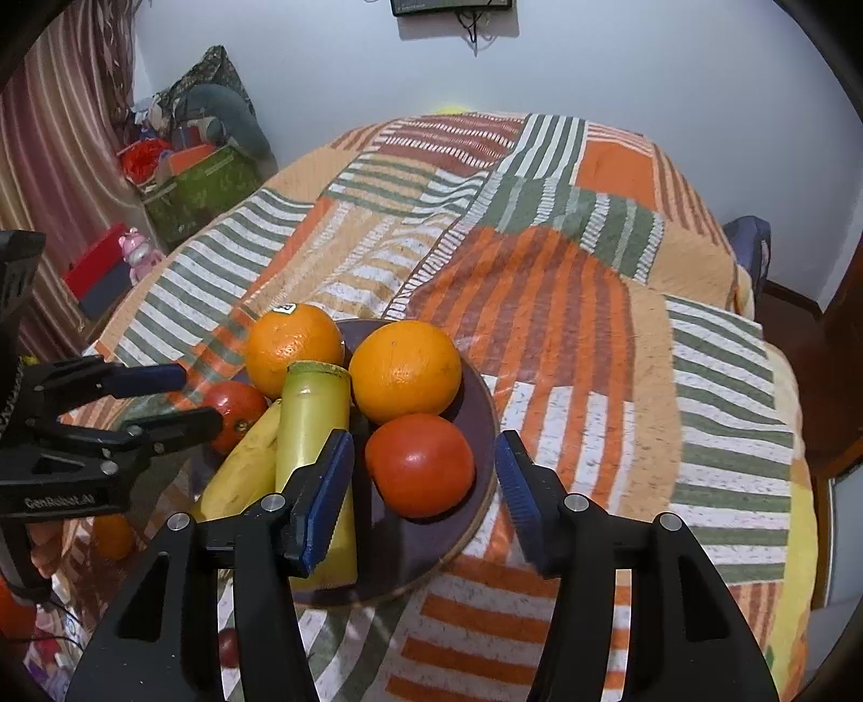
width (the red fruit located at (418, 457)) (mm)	44
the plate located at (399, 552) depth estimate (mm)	138
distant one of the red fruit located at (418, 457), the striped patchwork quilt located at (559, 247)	striped patchwork quilt
